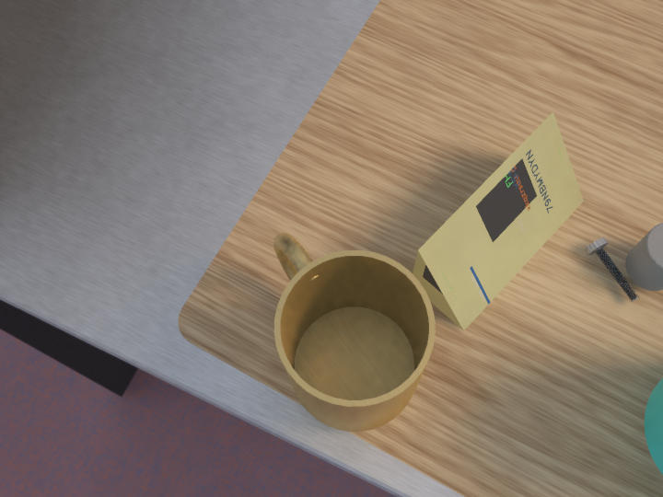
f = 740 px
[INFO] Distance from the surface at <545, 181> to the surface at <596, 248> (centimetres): 5.3 centimeters
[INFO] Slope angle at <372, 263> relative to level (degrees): 90 deg
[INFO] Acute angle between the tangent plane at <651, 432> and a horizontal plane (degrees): 87 deg
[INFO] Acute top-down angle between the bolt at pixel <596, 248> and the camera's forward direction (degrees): 24 deg
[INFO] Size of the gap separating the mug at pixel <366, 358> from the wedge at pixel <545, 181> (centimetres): 2.3 centimeters
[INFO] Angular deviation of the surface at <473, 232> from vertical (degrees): 36 deg
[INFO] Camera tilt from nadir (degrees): 21 deg
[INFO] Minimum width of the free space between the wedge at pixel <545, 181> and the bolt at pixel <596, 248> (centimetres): 2.2 centimeters
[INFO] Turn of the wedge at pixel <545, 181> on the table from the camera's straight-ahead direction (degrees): 48 deg
